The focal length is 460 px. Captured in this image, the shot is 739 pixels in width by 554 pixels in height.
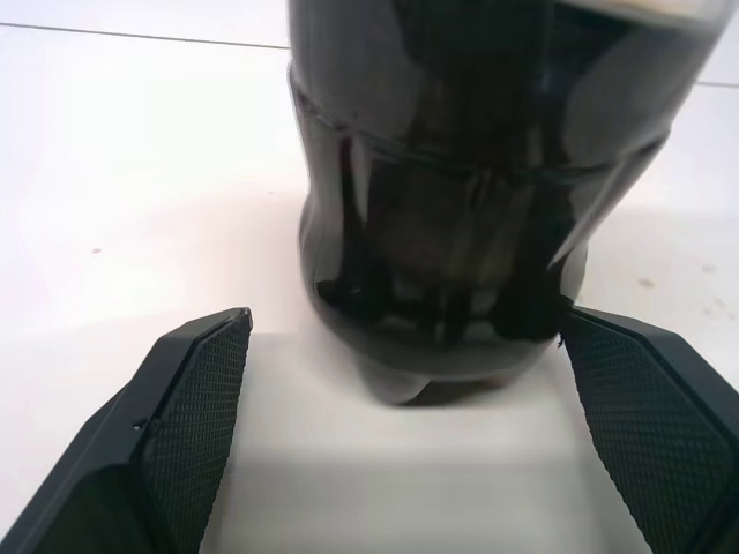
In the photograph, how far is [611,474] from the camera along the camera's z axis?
7.8cm

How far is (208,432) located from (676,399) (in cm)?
7.1

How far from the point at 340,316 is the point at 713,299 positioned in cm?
11.3

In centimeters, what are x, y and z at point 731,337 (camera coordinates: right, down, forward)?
(9.7, 1.6, 12.0)

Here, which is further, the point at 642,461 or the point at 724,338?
the point at 724,338

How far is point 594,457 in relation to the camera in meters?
0.090

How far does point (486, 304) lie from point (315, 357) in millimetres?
48

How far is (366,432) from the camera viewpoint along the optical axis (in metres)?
0.097

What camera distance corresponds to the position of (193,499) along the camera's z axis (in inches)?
2.66

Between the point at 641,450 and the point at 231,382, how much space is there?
7.0 centimetres

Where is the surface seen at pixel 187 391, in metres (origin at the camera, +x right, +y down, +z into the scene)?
(-0.027, 0.017, 0.067)

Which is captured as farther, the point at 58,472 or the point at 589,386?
the point at 589,386

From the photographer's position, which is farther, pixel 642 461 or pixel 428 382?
pixel 428 382

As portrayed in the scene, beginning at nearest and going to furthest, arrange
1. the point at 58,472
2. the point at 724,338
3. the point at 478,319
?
the point at 58,472
the point at 478,319
the point at 724,338

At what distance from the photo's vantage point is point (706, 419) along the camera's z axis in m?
0.061

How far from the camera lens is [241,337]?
9.1 centimetres

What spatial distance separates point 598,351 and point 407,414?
41mm

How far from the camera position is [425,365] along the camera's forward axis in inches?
3.36

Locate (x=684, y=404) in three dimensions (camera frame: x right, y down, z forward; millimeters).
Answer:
(45, 18, 64)

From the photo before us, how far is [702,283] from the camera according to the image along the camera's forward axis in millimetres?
131

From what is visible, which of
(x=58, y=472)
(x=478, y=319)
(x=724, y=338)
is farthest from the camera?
(x=724, y=338)

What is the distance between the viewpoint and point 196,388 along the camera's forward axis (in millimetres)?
70
